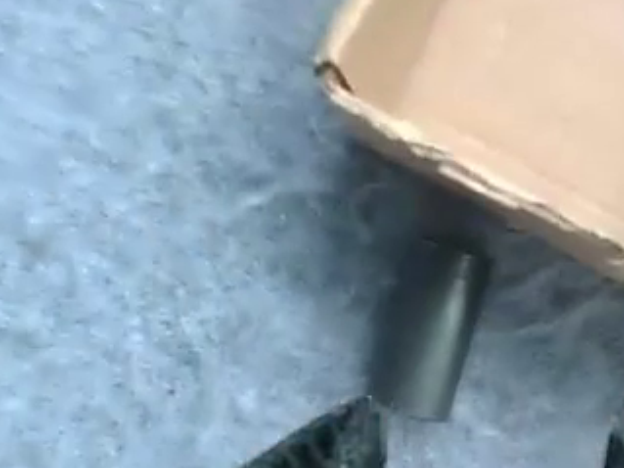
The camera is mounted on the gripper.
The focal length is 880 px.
**Which is nearer in depth, the point at <36, 326> or the empty dark sleeve seen at <431, 331>?
[A] the empty dark sleeve seen at <431, 331>
[B] the point at <36, 326>**
A

**Which is nearer in depth, the point at <529, 220> or the point at <247, 18>?
[A] the point at <529, 220>
[B] the point at <247, 18>**
A

**Please compute the straight-line distance between the point at <247, 18> and the empty dark sleeve seen at <431, 331>.
[A] 1.5 inches
[B] 6.8 inches
[C] 0.7 inches
[D] 3.2 inches**
D

**What distance is the point at <204, 202> from the camera at?
[A] 7.7 inches
[B] 2.1 inches
[C] 14.7 inches
[D] 4.0 inches**
A

**Estimate depth: the point at <478, 427>.
[A] 4.2 inches
[B] 7.1 inches**
B

